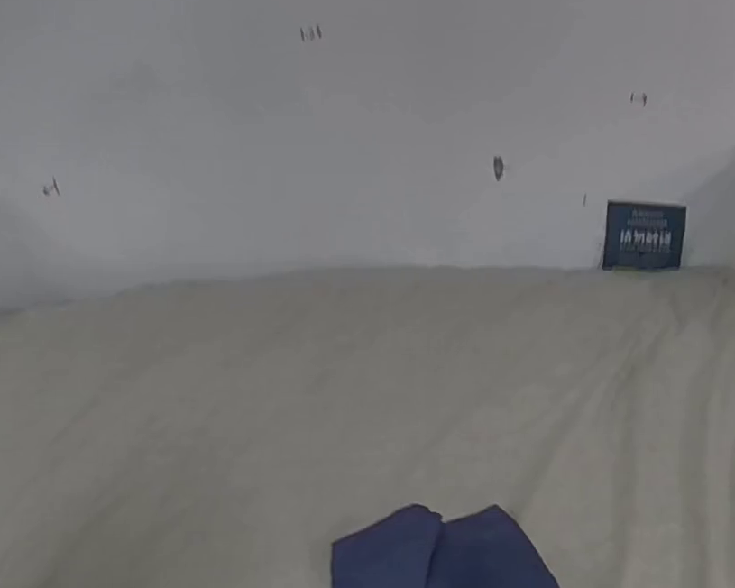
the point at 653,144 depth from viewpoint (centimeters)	90.5
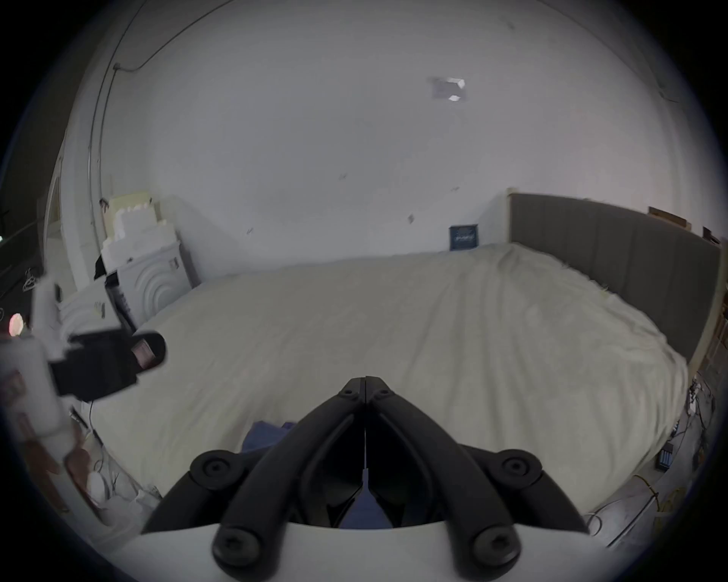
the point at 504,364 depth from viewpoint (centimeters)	33.3
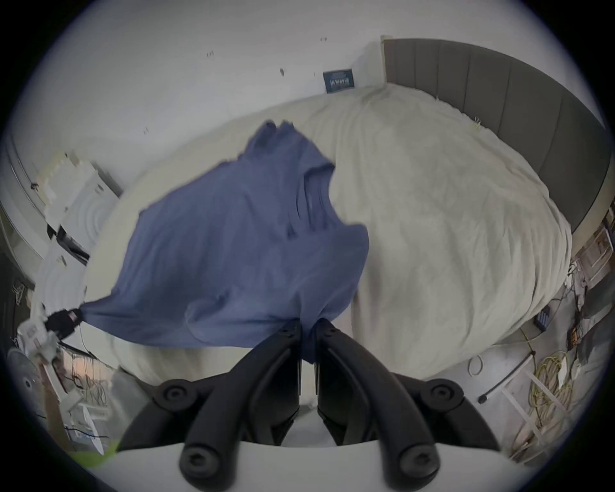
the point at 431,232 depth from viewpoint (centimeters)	21.4
